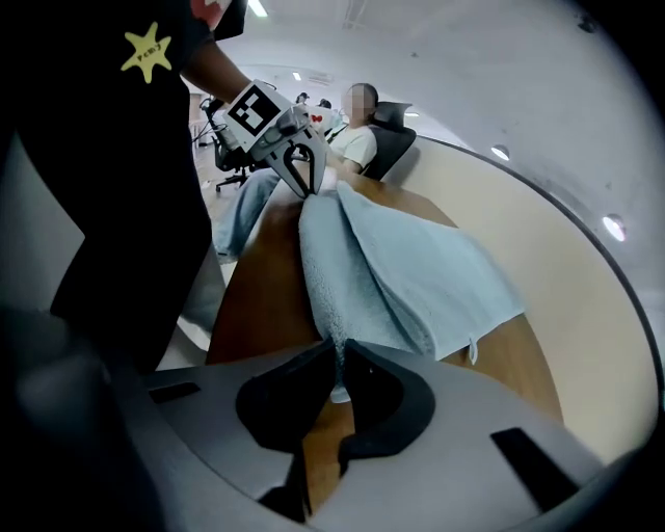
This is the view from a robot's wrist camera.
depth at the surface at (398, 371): 6cm
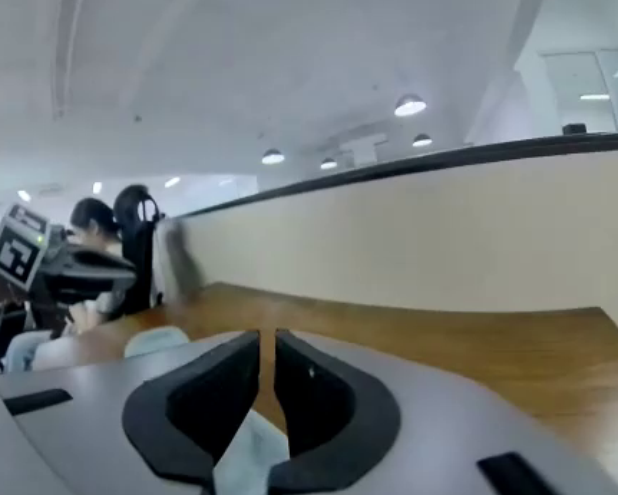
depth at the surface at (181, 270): 89cm
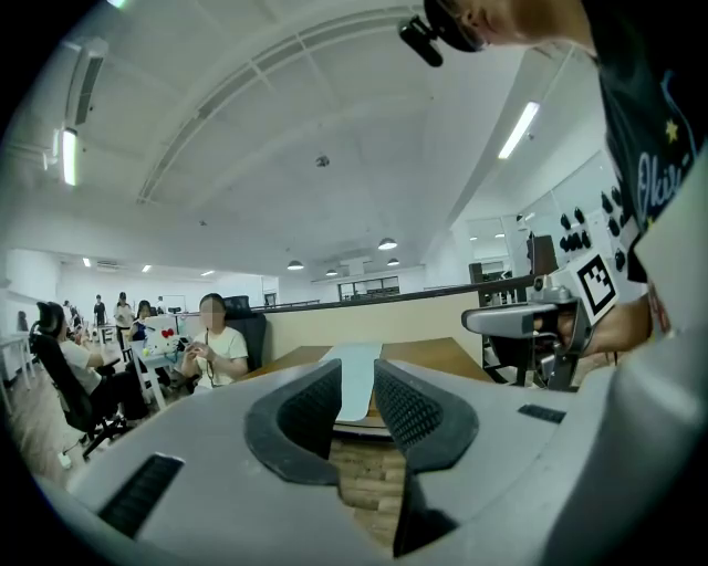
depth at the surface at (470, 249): 292cm
